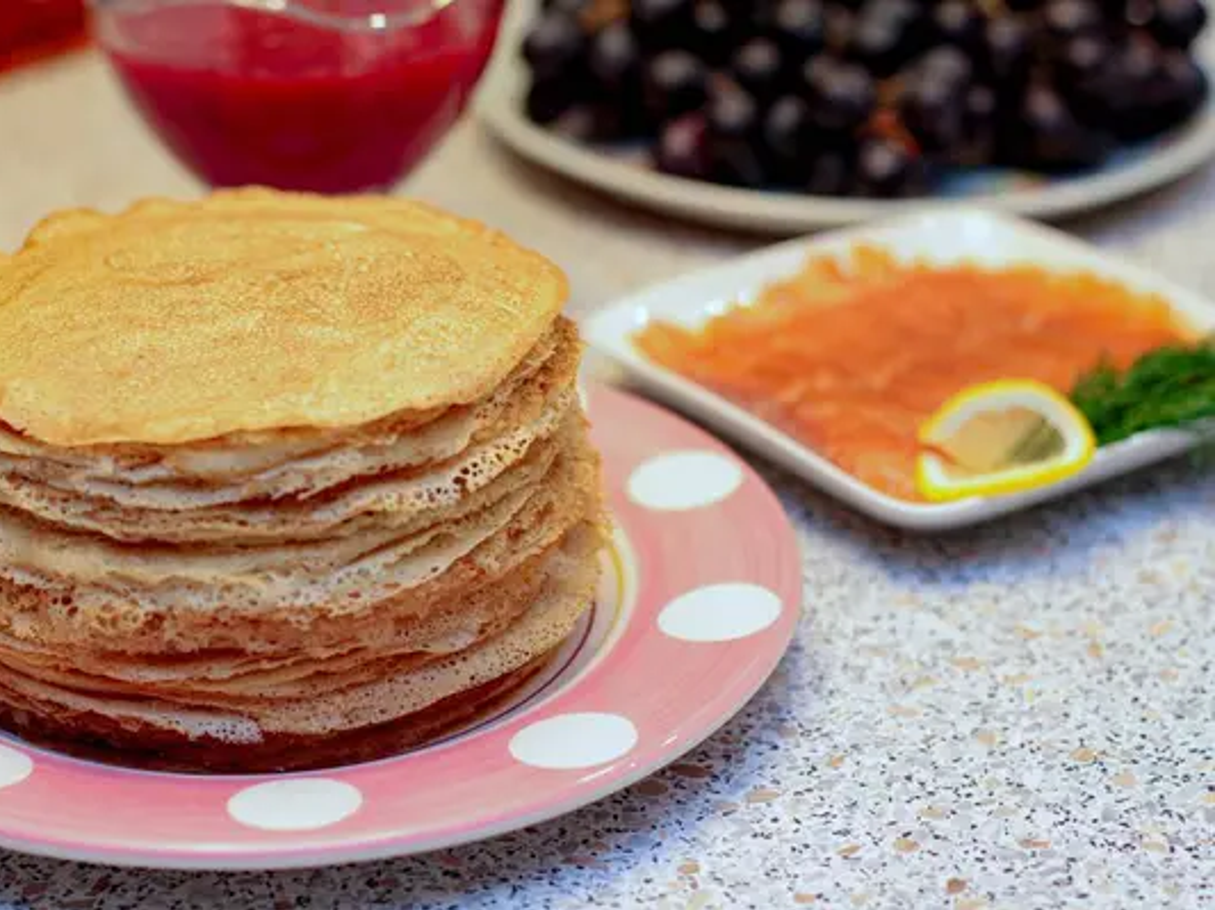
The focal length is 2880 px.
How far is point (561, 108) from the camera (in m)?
1.261
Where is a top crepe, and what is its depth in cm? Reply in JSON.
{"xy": [231, 318], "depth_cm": 79.1}
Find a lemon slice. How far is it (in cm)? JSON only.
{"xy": [1001, 441], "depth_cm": 94.5}
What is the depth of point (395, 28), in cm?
106.2
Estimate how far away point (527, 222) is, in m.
1.235
